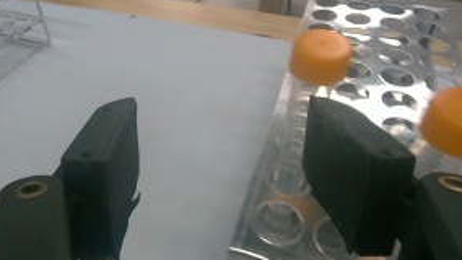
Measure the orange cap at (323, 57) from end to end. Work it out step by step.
Actual size ≈ 1.9 cm
Opposite edges: (293, 50), (349, 64)
Apparent size = √((349 - 293)² + (64 - 50)²) = 58 px
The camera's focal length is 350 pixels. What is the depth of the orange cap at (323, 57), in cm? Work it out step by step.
Distance from the camera = focal length · actual size / apparent size = 350 · 1.9 / 58 = 11.5 cm
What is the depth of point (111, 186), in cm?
7.9
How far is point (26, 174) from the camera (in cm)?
25.0
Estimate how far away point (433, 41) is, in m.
0.232
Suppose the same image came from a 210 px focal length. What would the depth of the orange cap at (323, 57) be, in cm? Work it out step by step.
Distance from the camera = focal length · actual size / apparent size = 210 · 1.9 / 58 = 6.9 cm
